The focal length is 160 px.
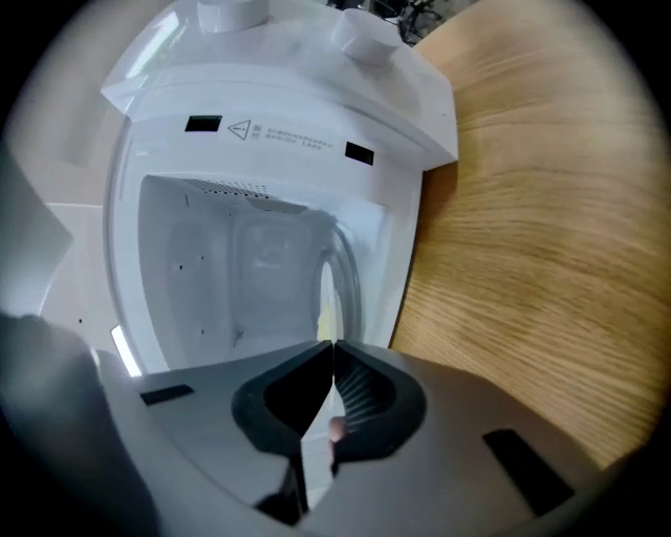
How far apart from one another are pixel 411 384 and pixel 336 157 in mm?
138

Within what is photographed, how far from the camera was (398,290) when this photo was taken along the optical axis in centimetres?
14.9

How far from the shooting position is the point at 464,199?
0.10 metres

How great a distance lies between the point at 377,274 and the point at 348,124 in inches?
4.83

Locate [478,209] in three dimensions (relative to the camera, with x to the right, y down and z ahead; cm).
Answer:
(10.3, -4.1, 8.7)

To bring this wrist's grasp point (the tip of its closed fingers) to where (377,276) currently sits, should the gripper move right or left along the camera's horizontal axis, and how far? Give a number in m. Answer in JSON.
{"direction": "right", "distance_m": 0.046}

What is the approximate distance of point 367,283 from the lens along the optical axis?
150mm

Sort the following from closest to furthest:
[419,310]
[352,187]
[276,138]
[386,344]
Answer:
1. [276,138]
2. [352,187]
3. [419,310]
4. [386,344]

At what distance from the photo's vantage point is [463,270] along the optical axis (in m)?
0.10

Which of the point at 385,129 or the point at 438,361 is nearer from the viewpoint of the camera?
the point at 385,129

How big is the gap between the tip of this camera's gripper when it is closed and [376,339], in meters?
0.07

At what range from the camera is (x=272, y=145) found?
81 millimetres

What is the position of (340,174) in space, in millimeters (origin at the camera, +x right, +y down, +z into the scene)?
(3, -65, 102)

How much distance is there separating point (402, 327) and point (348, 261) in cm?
9.1

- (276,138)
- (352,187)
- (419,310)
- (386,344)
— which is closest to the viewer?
(276,138)

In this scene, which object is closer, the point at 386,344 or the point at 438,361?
the point at 438,361

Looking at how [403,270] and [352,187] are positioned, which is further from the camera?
[403,270]

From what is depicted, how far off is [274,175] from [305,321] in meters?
0.30

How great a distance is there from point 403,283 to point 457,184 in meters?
0.10

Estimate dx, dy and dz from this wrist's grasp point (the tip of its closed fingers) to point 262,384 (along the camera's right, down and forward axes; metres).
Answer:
(-0.024, -0.004, -0.053)

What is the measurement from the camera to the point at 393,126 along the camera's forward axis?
84 millimetres

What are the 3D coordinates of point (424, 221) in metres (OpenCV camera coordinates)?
(0.084, -0.042, 0.136)

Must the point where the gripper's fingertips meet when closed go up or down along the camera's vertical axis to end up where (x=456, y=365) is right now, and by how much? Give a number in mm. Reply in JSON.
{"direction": "down", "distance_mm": 25}

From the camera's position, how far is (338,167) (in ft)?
0.33

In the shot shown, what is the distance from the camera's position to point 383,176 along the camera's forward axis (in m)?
0.11

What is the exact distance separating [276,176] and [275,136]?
2.7cm

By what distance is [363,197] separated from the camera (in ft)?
0.37
